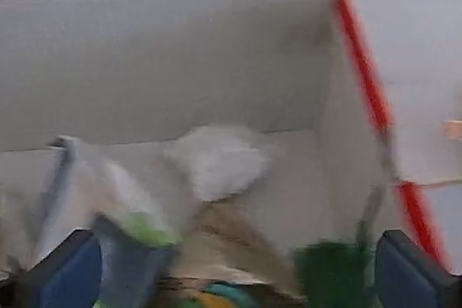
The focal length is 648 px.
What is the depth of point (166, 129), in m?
0.384
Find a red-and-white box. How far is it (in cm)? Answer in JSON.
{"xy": [91, 75], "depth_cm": 35.0}
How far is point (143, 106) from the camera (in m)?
0.370
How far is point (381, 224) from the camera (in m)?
0.275
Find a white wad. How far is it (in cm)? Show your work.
Pixel: (220, 161)
Opposite edges: (204, 126), (243, 191)
Apparent size = √((243 − 204)² + (191 − 126)²) = 76 px
Real size ≈ 4.5 cm
Depth = focal length × real size / apparent size = 648 × 4.5 / 76 = 38.4 cm
